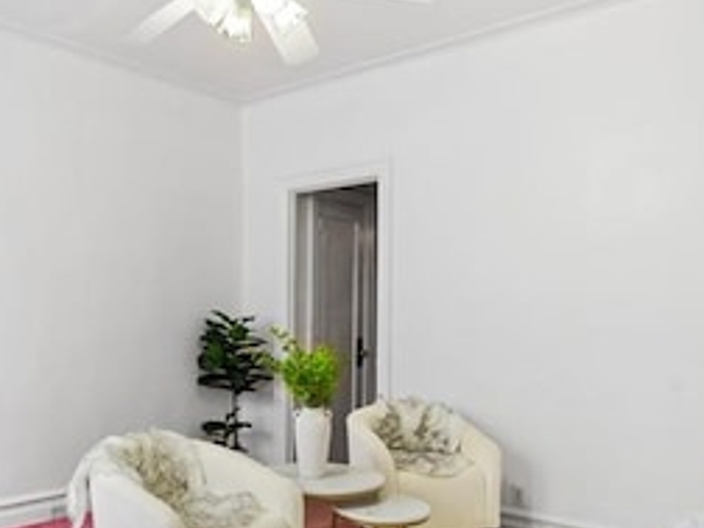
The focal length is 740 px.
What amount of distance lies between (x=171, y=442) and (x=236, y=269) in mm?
2651

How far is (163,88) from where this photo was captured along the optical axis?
504cm

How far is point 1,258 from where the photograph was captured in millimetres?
4007

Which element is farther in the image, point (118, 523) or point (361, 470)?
point (361, 470)

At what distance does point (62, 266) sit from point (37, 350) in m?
0.53

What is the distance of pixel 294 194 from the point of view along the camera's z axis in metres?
5.35

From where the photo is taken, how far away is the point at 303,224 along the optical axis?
5.44 meters

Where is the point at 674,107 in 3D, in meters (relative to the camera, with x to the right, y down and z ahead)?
(1.51, -0.73, 3.90)

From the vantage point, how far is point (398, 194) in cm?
476

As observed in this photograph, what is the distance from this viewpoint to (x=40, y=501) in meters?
4.06

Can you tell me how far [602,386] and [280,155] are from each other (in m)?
2.68

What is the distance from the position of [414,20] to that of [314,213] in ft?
5.56

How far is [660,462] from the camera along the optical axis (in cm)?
380

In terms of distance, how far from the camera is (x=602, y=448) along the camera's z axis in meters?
3.98

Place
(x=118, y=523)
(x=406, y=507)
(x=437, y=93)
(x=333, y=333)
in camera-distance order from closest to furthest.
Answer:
(x=118, y=523) → (x=406, y=507) → (x=437, y=93) → (x=333, y=333)

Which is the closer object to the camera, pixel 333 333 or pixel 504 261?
pixel 504 261

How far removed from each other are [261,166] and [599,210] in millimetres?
2448

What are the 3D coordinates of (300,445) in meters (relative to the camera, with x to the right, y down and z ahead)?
(-0.25, 0.83, 3.33)

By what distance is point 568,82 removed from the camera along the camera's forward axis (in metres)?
4.20

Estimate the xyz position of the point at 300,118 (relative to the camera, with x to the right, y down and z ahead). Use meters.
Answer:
(-0.40, -1.00, 5.29)

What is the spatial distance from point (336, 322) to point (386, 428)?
1.79 metres

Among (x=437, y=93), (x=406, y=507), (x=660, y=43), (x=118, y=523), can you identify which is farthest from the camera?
(x=437, y=93)

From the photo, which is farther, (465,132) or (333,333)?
(333,333)
